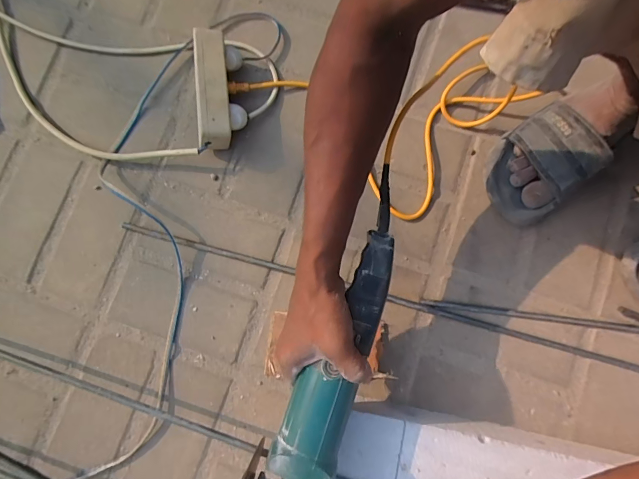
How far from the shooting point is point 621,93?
0.41 m

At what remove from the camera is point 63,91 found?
54.9 centimetres

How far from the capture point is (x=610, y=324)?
0.48 m

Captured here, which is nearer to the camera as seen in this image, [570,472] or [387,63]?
[387,63]

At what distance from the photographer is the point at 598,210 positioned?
506mm

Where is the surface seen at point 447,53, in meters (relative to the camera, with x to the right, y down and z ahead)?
(0.191, -0.277, 0.547)

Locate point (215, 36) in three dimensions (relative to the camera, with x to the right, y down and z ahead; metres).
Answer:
(-0.141, -0.275, 0.498)

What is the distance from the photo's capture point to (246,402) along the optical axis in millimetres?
486

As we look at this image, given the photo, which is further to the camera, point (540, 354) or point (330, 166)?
point (540, 354)

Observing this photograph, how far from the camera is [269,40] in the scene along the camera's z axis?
55.5 centimetres

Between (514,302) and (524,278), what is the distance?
1.44 inches

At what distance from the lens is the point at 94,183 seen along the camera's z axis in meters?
0.53

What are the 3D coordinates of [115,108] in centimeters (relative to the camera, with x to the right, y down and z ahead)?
(-30.5, -19.7, 55.1)

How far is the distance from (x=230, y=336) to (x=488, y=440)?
1.096 feet

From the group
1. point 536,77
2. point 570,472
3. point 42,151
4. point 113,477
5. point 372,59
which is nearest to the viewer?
point 536,77

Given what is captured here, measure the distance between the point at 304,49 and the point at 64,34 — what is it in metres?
0.36

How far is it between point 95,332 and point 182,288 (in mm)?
129

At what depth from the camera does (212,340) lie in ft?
1.63

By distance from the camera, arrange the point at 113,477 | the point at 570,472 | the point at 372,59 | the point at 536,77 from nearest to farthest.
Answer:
the point at 536,77, the point at 372,59, the point at 570,472, the point at 113,477

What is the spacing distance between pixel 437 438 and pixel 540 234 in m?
0.30

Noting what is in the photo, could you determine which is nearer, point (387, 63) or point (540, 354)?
point (387, 63)

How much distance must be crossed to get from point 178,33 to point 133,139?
0.594ft

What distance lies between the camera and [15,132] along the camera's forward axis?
1.777ft
